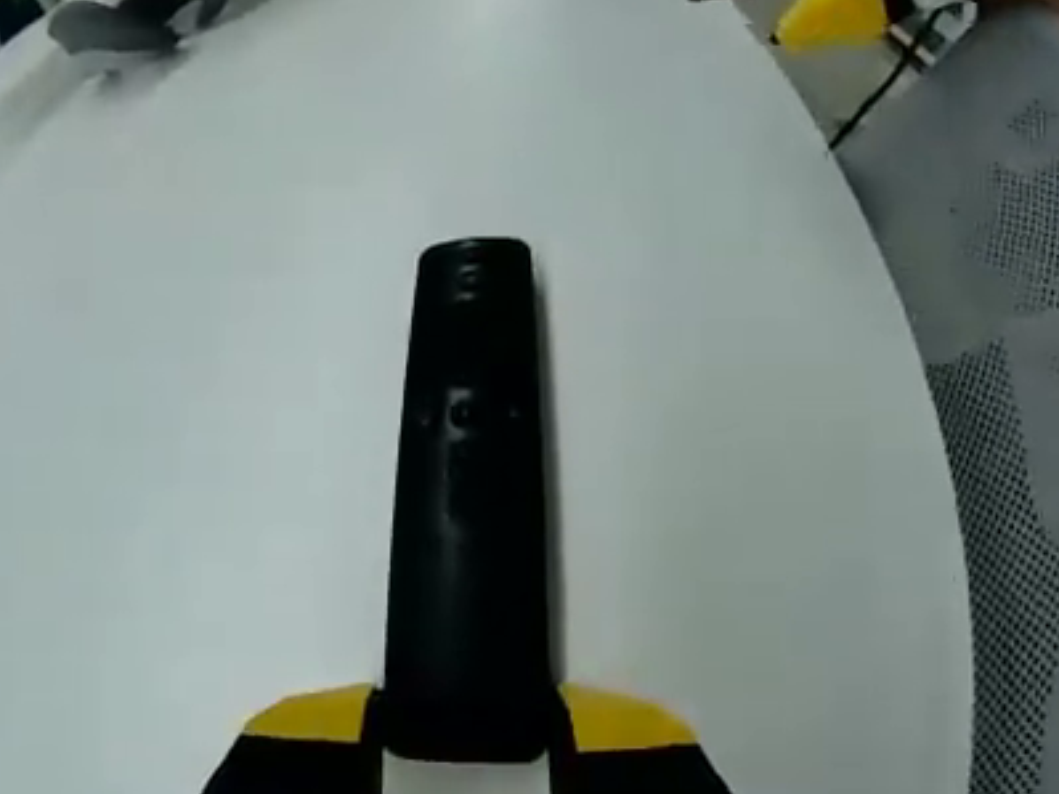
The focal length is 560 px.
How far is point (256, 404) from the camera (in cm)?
17.0
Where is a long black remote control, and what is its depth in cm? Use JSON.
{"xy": [465, 689], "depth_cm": 10.5}
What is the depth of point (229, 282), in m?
0.197
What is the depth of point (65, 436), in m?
0.166
